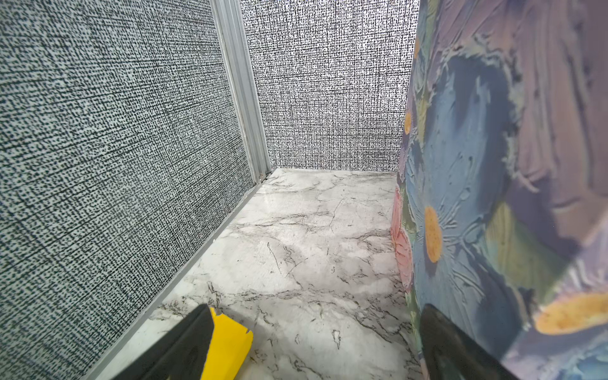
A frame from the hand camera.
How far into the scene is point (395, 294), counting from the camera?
Roughly 0.232 meters.
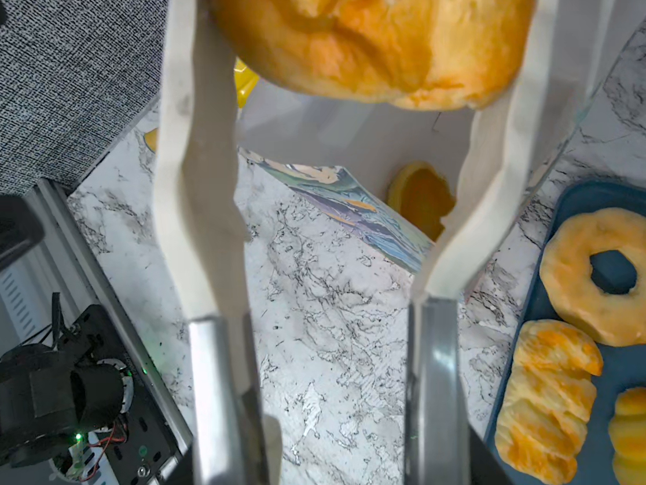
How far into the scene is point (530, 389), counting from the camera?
Roughly 0.309 meters.
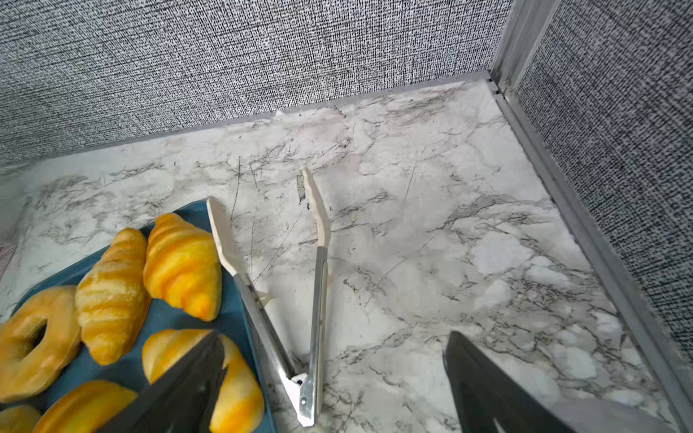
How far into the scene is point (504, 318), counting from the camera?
Roughly 0.223 meters.
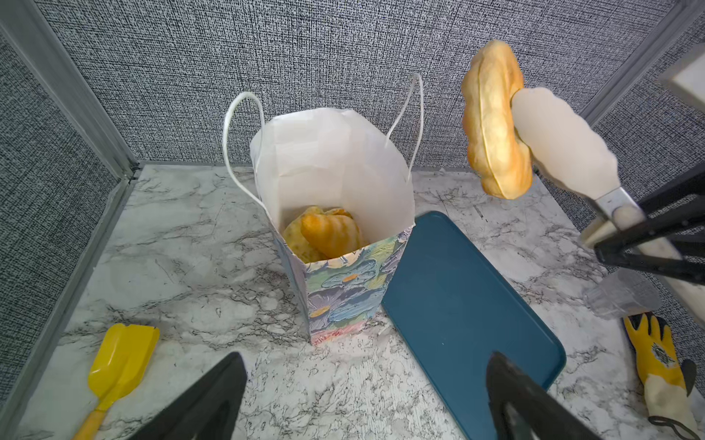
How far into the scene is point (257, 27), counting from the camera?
Roughly 0.448 meters.
